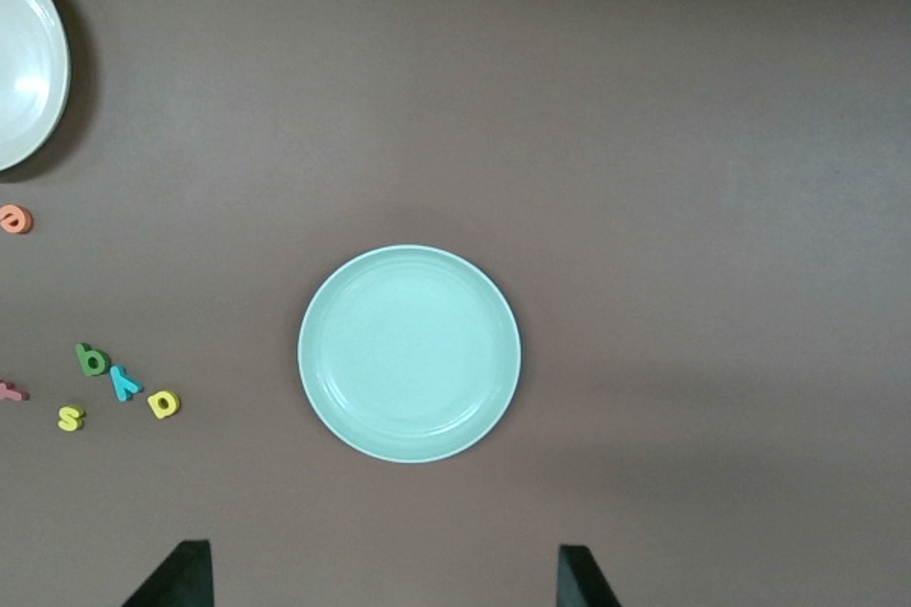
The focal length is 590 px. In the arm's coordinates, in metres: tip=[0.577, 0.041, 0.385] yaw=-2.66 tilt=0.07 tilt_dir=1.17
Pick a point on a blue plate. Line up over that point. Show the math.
Blue plate: at (410, 337)
Where the gripper would land: (437, 340)
Offset right in the picture ~ -0.024 m
Offset up in the picture ~ 0.002 m
Picture right, in the arm's axes = (cos(yaw), sin(yaw)) = (cos(-2.66), sin(-2.66)) = (-0.886, -0.463)
Picture up, in the arm's axes = (-sin(yaw), cos(yaw)) = (0.463, -0.886)
Move = offset right * picture right + offset up * picture up = -0.024 * (-0.886, -0.463) + 0.002 * (0.463, -0.886) = (0.022, 0.009) m
Target = tip + move = (0.577, 0.041) + (0.022, 0.009) = (0.599, 0.050) m
Length of the move = sqrt(0.022**2 + 0.009**2) = 0.024 m
Lined up before moving (within 0.02 m)? 0.024 >= 0.02, so no
